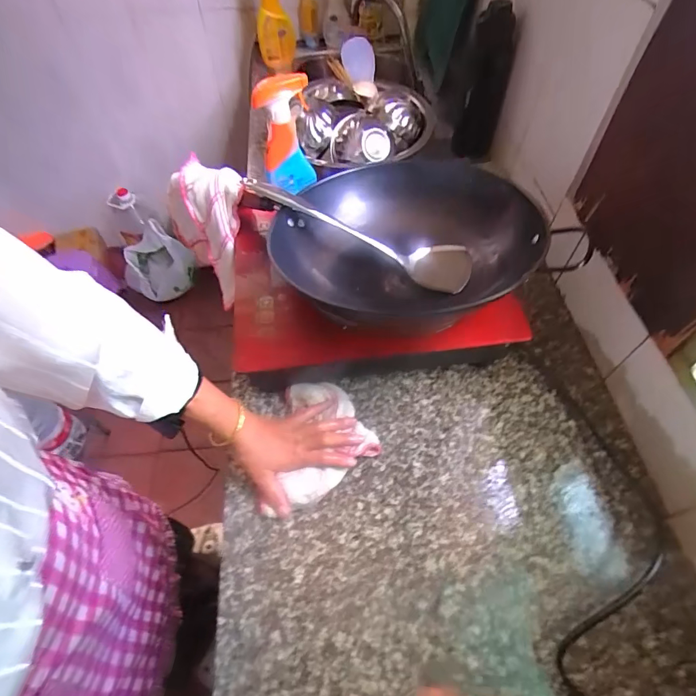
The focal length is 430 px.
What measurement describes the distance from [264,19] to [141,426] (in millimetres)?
1245

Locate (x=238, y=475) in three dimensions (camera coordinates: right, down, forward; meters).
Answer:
(-0.146, 0.170, 0.571)

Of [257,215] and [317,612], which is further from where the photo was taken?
[257,215]

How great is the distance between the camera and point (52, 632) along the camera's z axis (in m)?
0.41

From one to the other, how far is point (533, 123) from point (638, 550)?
1.00 m

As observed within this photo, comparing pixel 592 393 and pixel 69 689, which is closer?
pixel 69 689

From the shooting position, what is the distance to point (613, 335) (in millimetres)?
886

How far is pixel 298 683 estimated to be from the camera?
1.480ft

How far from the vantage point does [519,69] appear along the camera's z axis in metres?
1.00

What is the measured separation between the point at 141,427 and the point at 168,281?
1.960ft

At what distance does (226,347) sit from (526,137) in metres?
1.24

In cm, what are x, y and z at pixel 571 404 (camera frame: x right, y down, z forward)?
(32.6, 8.2, 62.4)

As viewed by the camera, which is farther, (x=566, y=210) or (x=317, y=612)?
(x=566, y=210)

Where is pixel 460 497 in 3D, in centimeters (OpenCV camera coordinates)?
(14.6, 19.5, 55.6)

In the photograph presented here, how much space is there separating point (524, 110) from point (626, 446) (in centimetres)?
86.8

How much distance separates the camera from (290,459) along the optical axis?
55.0cm

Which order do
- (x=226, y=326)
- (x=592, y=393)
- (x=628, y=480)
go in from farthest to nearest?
1. (x=226, y=326)
2. (x=592, y=393)
3. (x=628, y=480)

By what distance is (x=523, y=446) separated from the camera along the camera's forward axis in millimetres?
592

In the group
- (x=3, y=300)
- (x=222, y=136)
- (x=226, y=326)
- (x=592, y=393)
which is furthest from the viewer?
(x=226, y=326)

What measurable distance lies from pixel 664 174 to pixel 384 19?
0.87 metres

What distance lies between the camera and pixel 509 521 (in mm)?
539

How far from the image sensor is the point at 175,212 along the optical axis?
2.436 feet

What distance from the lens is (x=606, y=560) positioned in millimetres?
514
